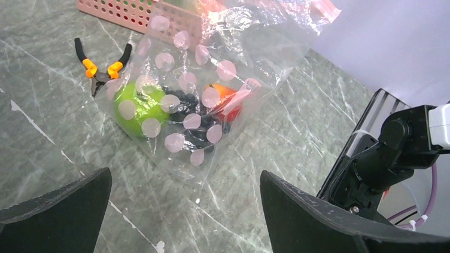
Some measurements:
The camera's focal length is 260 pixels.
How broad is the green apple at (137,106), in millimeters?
64 mm
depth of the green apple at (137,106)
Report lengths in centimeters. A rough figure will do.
33 cm
